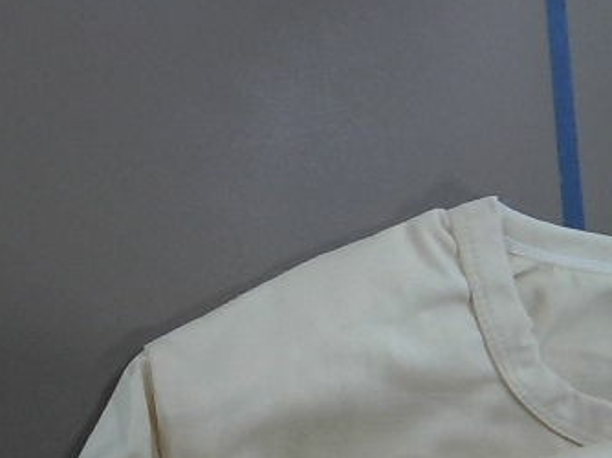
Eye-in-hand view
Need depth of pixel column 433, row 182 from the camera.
~31.3 centimeters

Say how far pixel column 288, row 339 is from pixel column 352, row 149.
~7.3 centimeters

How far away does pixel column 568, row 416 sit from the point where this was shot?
~31.1 centimeters

